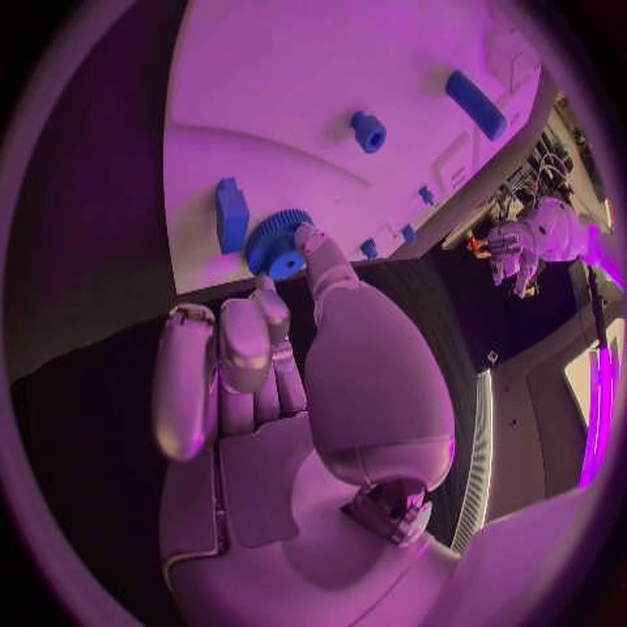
Q1. Looking at this photo, is the spot at (436, 161) or the spot at (284, 152) farther from where the picture was taken?
A1. spot at (436, 161)

Q2. What's the camera's distance to the spot at (186, 257)? (Unit: meters)
A2. 0.099

Q3. Estimate the camera's range to the spot at (289, 265). (Unit: meters)
A3. 0.142

